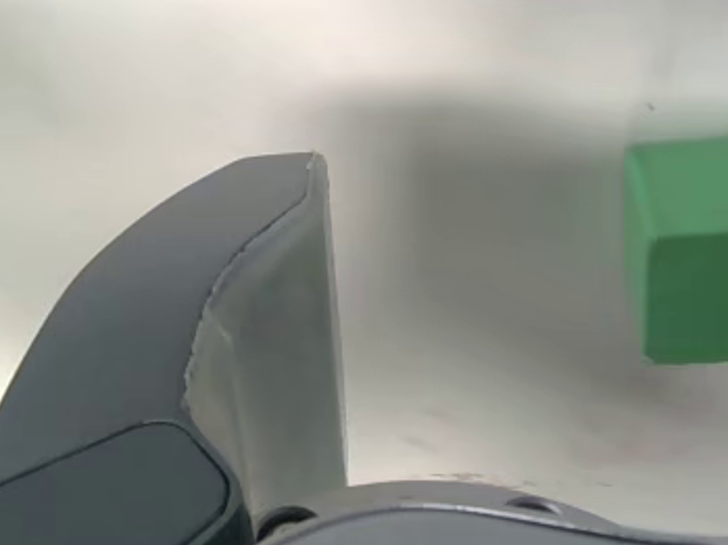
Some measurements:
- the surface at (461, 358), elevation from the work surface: 0.0 centimeters.
